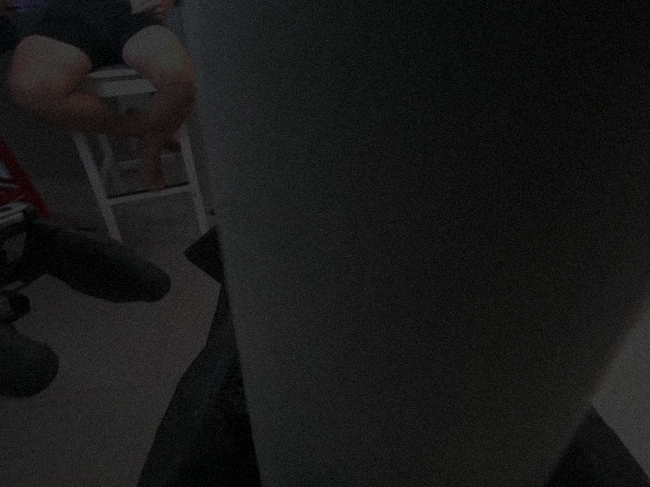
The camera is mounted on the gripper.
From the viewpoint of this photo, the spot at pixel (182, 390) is 2.6 inches away.
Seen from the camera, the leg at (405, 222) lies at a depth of 1.7 inches.
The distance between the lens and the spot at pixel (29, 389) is 7.4 inches.
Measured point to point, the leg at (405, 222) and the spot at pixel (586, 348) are 1.3 inches apart.
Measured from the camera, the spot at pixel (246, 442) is 2.6 inches away.
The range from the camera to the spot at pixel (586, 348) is 2.1 inches.
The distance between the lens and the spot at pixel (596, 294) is 2.0 inches.
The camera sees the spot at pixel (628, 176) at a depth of 1.7 inches.
